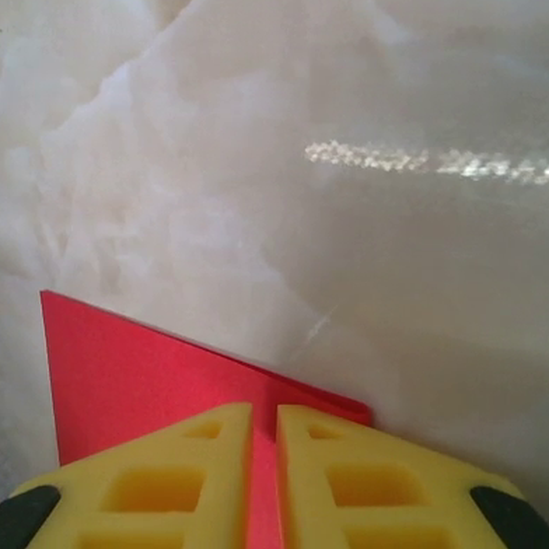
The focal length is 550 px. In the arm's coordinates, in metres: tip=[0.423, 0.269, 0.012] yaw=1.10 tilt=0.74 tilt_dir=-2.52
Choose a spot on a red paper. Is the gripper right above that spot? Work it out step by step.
Red paper: pixel (126, 378)
Going straight down, the gripper lands at: (275, 424)
Gap right in the image ≈ -0.042 m
Gap up in the image ≈ -0.003 m
Image right, in the arm's axes = (cos(yaw), sin(yaw)) = (cos(1.10), sin(1.10)) = (0.454, 0.891)
Image up, in the arm's axes = (-sin(yaw), cos(yaw)) = (-0.891, 0.454)
Move = gap right * image right + gap up * image up = -0.042 * (0.454, 0.891) + (-0.003) * (-0.891, 0.454) = (-0.016, -0.039) m
Goal = tip + move = (0.423, 0.269) + (-0.016, -0.039) = (0.407, 0.230) m
Length of the move = sqrt((-0.016)^2 + (-0.039)^2) = 0.042 m
Lined up (within 0.02 m)? 0.042 >= 0.02, so no
